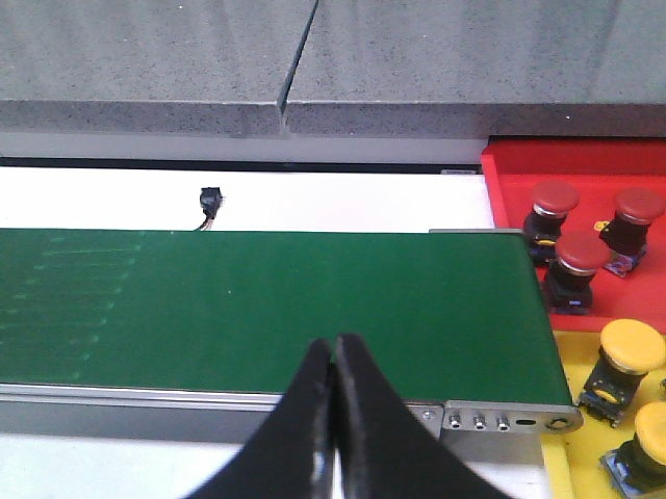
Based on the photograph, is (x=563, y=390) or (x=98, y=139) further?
(x=98, y=139)

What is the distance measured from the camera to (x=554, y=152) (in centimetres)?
55.4

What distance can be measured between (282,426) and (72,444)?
37.4 cm

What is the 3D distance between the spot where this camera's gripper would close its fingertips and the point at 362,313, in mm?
248

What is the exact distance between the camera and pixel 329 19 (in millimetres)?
694

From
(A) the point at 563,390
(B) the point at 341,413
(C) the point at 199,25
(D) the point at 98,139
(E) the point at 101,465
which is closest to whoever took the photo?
(B) the point at 341,413

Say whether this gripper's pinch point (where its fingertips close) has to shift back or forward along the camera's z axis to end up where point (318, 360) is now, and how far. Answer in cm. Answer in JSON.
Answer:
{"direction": "back", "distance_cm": 1.8}

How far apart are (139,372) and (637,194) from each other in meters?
0.407

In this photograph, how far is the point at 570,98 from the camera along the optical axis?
1.674ft

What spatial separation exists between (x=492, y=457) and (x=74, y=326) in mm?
307

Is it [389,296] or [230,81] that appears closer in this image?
[389,296]

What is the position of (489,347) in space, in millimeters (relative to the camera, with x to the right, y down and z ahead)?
(105, 72, 338)

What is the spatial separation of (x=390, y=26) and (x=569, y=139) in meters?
0.271

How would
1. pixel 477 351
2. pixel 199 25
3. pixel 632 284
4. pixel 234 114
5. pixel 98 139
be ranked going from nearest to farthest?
1. pixel 477 351
2. pixel 632 284
3. pixel 234 114
4. pixel 98 139
5. pixel 199 25

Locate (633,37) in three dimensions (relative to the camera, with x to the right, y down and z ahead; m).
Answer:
(0.354, -0.233, 0.602)

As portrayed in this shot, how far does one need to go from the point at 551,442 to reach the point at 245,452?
321mm

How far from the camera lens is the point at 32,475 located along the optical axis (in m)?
0.365

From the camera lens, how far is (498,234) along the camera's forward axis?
0.412m

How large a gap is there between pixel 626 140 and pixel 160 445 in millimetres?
526

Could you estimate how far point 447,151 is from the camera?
0.575 metres

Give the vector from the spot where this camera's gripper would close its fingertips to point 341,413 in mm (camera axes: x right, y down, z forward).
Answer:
(-1, -2, -30)

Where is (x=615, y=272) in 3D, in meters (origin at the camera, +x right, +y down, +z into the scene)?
(0.254, 0.032, 0.459)

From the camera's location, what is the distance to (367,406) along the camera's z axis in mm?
82

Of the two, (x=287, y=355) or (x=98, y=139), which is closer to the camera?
(x=287, y=355)

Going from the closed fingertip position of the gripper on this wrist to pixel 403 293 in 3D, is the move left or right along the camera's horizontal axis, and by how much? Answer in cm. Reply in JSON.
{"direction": "right", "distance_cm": 5.1}

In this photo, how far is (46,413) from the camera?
1.169 ft

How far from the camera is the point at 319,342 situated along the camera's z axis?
0.353ft
